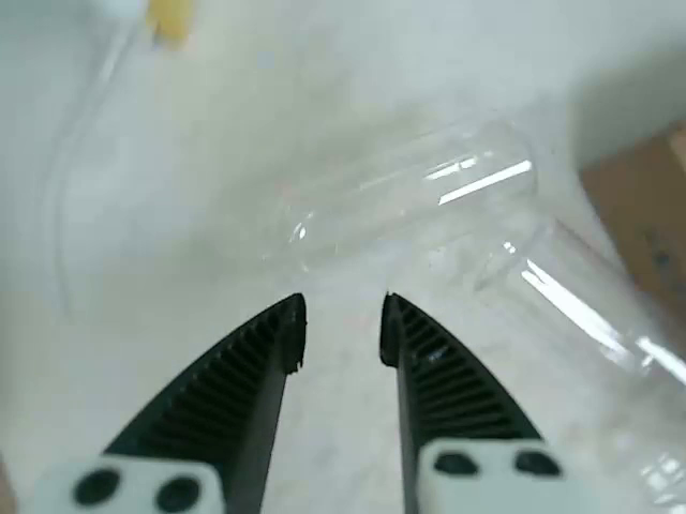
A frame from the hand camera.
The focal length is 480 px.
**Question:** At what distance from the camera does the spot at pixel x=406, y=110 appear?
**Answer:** 0.217 m.

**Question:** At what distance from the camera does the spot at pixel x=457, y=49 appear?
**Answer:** 0.223 m.

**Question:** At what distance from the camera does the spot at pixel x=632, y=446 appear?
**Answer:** 0.210 m.

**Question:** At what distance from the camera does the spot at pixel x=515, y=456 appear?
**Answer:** 0.079 m.

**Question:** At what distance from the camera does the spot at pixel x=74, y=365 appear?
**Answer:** 0.185 m.

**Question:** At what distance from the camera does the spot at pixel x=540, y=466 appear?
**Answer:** 0.077 m.

